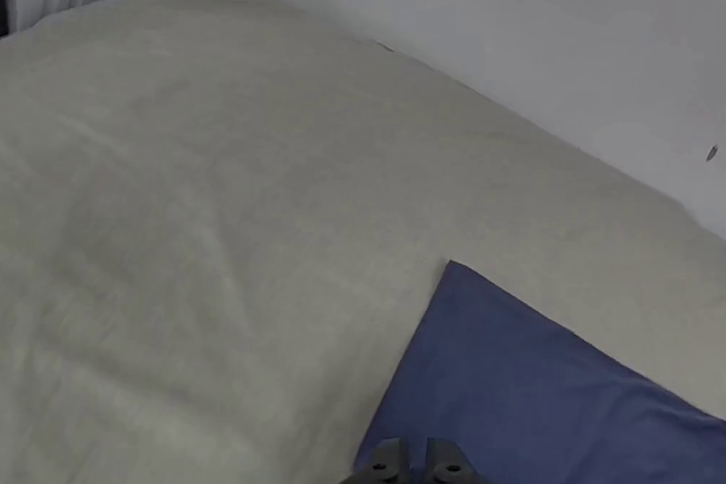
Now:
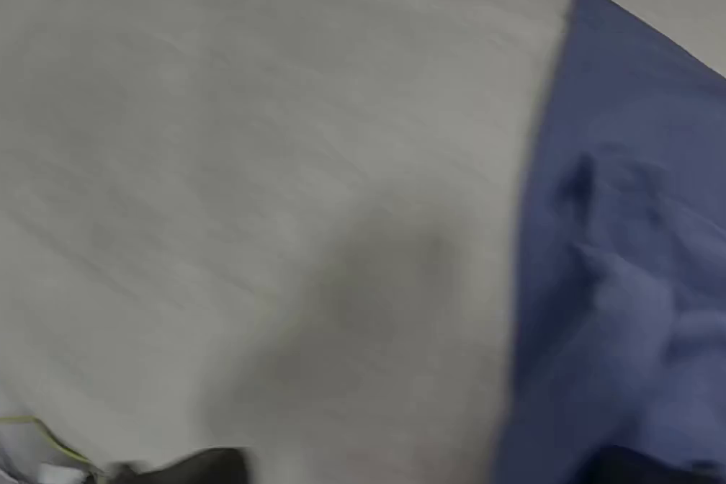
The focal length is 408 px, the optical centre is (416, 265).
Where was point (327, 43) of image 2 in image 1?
[90, 481]
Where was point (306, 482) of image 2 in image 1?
out of view
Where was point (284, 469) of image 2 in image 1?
out of view
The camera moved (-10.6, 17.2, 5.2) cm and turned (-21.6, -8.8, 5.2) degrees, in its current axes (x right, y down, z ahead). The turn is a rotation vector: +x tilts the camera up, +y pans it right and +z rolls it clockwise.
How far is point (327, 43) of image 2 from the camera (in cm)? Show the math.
Same point in image 1: (90, 481)
Lens distortion: too large to triangulate
Depth by eye: about 17.4 cm
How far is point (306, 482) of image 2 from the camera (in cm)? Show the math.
Same point in image 1: out of view, so can't triangulate
Depth by eye: about 11.0 cm
